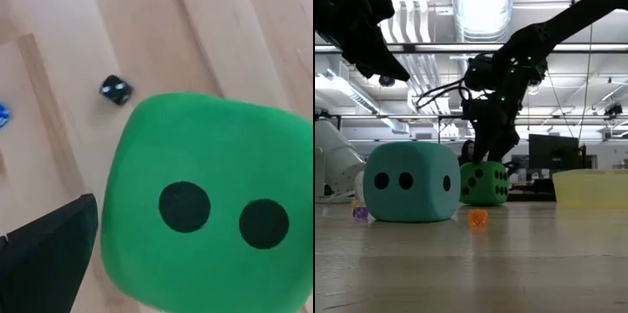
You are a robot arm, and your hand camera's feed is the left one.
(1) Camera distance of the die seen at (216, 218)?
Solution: Around 99 millimeters
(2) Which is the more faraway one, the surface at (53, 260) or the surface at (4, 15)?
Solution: The surface at (4, 15)
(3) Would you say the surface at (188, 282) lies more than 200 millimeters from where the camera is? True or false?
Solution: False
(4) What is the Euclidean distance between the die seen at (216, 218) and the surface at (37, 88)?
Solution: Around 146 millimeters
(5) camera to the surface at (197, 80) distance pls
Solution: Around 180 millimeters
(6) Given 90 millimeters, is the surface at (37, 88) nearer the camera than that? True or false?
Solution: False
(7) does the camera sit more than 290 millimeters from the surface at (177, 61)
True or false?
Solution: False
